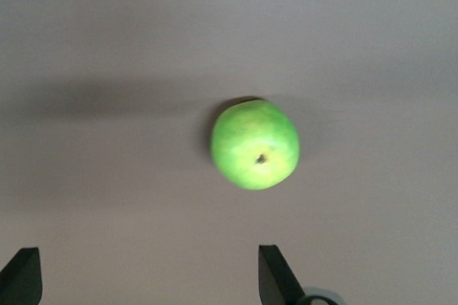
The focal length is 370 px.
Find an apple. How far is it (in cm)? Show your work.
Location: (255, 141)
Edges: (234, 105), (274, 185)
Size in pixels = √((274 − 234)² + (185 − 105)²) = 89 px
Actual size ≈ 7.9 cm
Distance = focal length × actual size / size in pixels = 370 × 7.9 / 89 = 32.8 cm
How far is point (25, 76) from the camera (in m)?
0.357
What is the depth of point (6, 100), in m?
0.368
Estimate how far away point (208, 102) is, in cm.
36.5
